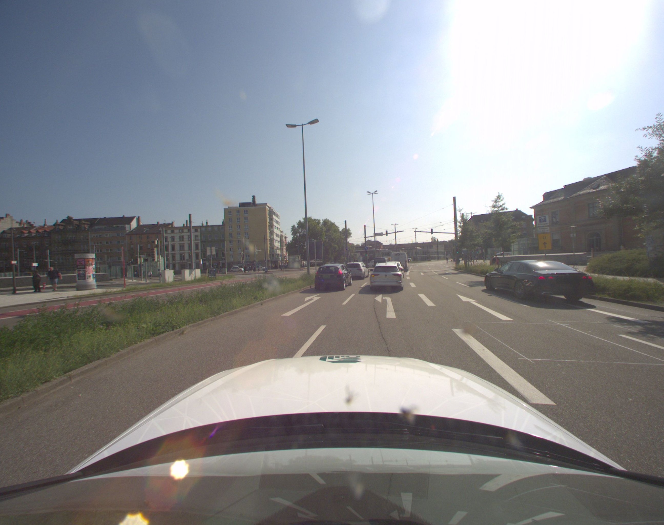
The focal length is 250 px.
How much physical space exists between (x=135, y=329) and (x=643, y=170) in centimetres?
1392

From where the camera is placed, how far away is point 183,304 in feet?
22.0

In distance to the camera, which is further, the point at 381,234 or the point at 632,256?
the point at 381,234

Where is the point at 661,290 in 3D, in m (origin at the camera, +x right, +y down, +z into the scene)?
(10.61, 0.94, 8.13)

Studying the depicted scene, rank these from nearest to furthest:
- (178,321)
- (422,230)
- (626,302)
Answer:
(178,321) → (626,302) → (422,230)

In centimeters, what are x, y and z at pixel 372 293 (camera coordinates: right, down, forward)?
(168, 152, 1179)

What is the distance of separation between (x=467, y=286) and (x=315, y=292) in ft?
28.4

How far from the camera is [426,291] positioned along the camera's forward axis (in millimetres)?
12235

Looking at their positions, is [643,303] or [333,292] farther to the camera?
[333,292]

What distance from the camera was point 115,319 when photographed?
533 cm

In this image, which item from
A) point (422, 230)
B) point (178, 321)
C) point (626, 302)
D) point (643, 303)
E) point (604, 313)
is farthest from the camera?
point (422, 230)

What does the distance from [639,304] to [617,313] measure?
181cm

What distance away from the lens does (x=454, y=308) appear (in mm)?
7783

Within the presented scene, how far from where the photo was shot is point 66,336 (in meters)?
3.84

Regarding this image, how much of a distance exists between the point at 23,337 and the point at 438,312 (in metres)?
8.33

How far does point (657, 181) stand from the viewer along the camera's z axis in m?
7.01

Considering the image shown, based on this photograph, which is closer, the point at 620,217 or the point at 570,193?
the point at 620,217

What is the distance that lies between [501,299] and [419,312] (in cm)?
431

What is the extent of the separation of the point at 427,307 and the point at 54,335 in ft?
27.8

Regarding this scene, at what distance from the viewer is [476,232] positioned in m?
29.4

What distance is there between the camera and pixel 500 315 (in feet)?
22.2

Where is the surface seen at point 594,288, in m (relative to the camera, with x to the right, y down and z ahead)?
(8.12, 0.84, 7.82)

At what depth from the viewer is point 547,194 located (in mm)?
50321
